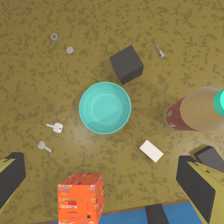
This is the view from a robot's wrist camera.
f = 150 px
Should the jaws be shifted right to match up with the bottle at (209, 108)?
yes
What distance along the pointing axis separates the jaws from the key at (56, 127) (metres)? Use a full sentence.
The forward distance from the fingertips along the gripper's axis to the key at (56, 127) is 0.253 m.
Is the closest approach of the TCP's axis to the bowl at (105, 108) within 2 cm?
yes
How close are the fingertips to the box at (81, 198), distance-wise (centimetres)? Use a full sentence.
The separation between the fingertips and the box at (81, 198) measures 19.5 cm.
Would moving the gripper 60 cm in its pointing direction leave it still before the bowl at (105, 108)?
no
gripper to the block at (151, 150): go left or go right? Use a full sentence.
Compared with the jaws, the block at (151, 150) is off to the right.
